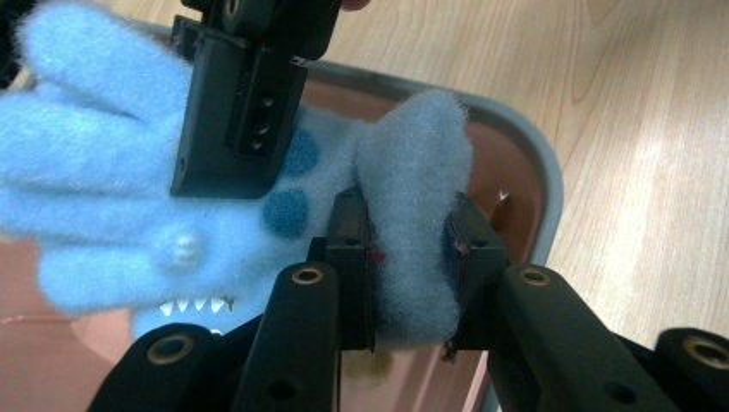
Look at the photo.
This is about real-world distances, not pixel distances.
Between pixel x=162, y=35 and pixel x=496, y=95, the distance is 191 mm.
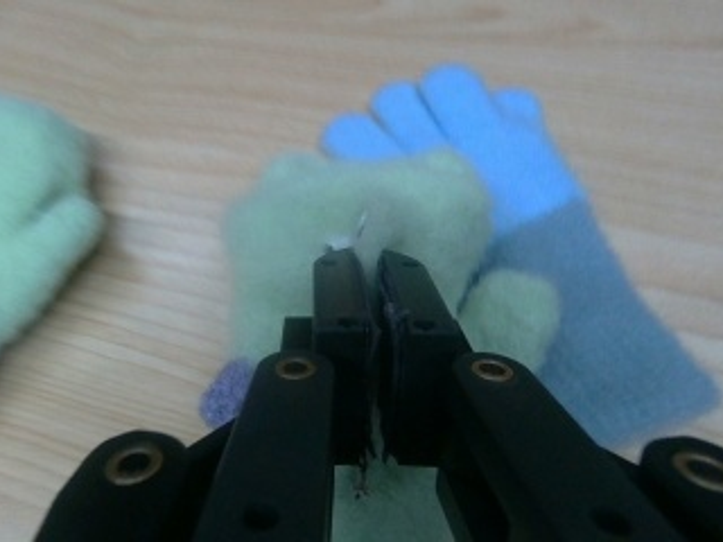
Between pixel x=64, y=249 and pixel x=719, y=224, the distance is 196 mm.
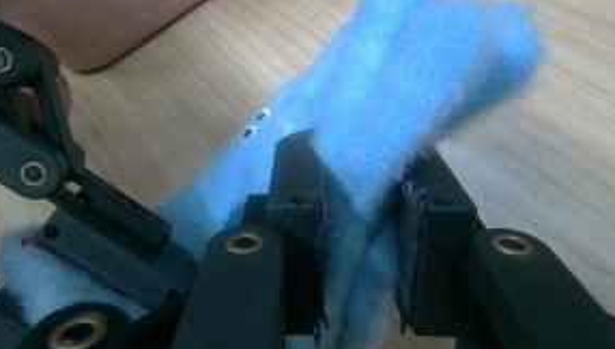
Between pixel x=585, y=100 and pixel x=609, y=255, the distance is 62 mm.
